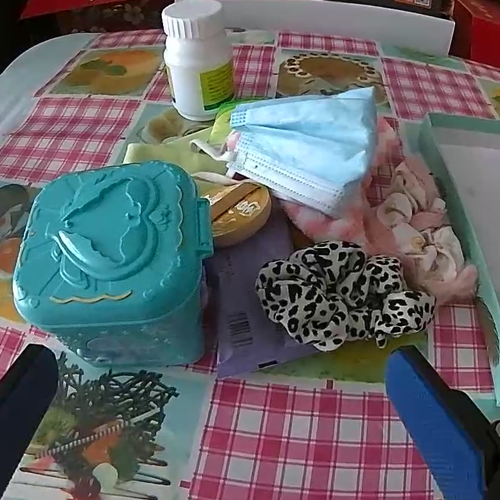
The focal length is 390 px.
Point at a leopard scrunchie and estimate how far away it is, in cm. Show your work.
Location: (341, 293)
Opposite edges: (338, 241), (354, 341)
Size in pixels = sqrt((354 - 338)^2 + (341 - 241)^2) = 101 px
Actual size ≈ 5.2 cm
Depth = focal length * actual size / size in pixels = 390 * 5.2 / 101 = 20.1 cm
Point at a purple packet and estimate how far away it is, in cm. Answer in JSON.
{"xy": [243, 309], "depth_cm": 20.2}
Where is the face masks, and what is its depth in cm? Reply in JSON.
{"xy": [306, 154], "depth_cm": 20.4}
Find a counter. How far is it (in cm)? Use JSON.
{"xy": [303, 467], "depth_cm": 16.3}
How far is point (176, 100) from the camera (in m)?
0.326
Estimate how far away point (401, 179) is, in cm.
22.6
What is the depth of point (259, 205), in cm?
21.7
